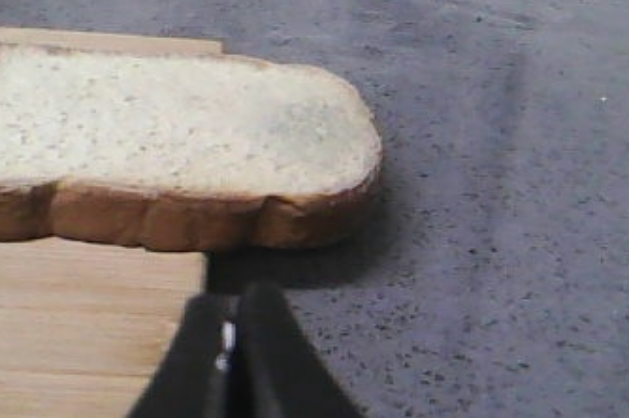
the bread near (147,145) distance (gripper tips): 17.0 cm.
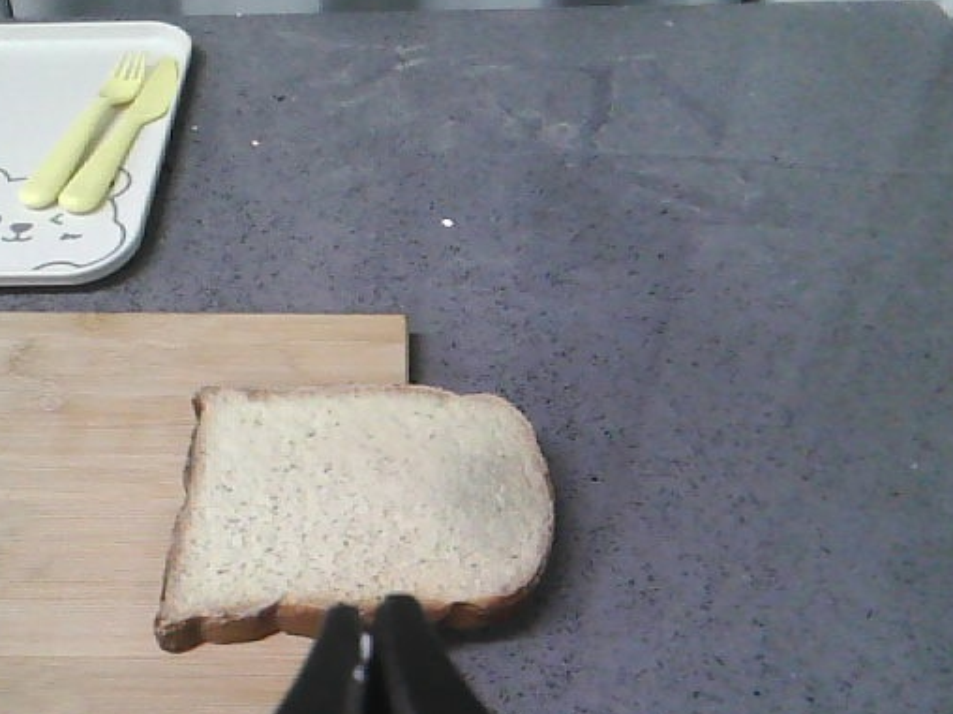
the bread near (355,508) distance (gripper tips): 22.1 cm.
